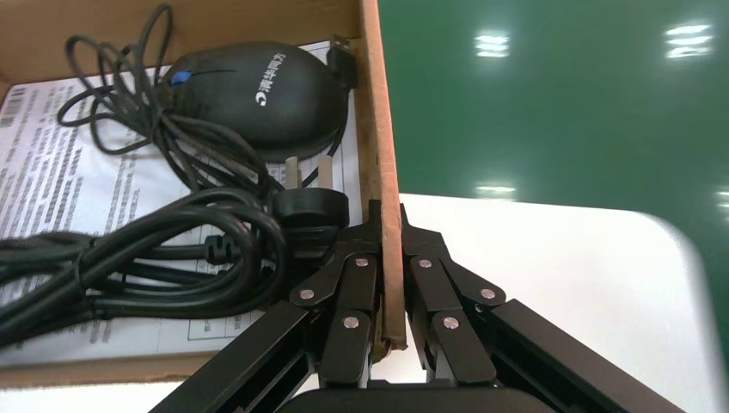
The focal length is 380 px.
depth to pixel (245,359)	7.9 centimetres
